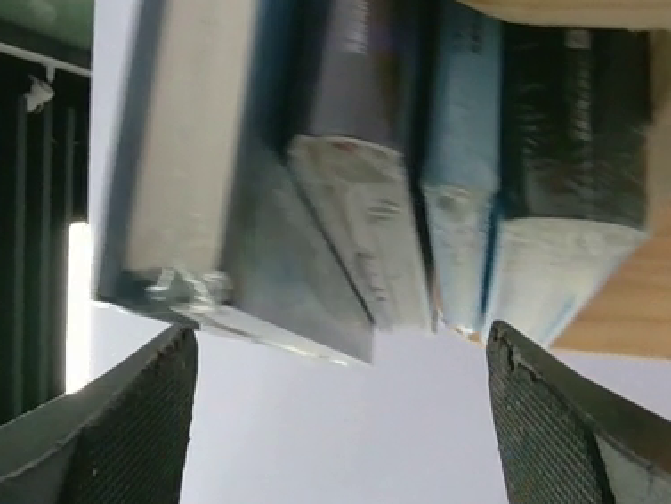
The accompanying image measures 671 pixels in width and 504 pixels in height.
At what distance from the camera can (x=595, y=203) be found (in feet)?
0.377

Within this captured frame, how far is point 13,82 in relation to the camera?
7.718ft

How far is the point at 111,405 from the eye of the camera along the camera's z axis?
0.097 m

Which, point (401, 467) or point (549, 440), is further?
point (401, 467)

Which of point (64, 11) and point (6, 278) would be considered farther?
point (6, 278)

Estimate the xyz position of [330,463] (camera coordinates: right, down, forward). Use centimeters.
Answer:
(-0.6, 25.1, 83.0)

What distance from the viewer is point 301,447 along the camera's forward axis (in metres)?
0.835

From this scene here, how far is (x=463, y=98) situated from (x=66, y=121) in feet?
9.019

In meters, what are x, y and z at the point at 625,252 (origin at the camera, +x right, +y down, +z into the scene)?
(0.054, 0.000, 0.127)

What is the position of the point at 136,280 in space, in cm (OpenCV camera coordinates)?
(-2.8, 0.4, 9.7)

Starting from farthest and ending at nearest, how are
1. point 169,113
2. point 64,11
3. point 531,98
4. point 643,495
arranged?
point 64,11, point 531,98, point 169,113, point 643,495

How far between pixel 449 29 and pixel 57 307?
8.653 ft

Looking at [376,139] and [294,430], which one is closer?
[376,139]

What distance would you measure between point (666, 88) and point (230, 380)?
0.774 m

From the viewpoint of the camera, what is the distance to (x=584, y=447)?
87 mm

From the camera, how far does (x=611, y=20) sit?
9.5cm

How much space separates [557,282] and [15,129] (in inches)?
98.74

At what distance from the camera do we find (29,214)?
2405 millimetres

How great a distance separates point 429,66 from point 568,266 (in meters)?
0.051

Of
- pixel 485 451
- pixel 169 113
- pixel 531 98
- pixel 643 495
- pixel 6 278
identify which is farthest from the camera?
pixel 6 278

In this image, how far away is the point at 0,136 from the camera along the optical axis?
228.4 centimetres

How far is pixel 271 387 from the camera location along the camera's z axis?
32.87 inches

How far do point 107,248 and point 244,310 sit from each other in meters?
0.022
